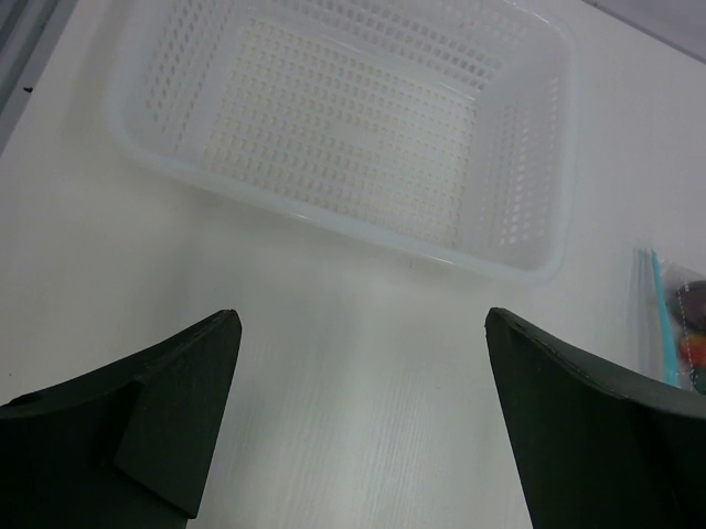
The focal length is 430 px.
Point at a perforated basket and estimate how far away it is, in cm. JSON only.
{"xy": [530, 165], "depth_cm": 38.9}
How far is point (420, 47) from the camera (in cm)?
44.1
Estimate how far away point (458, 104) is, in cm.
46.8
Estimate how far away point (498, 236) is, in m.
0.39
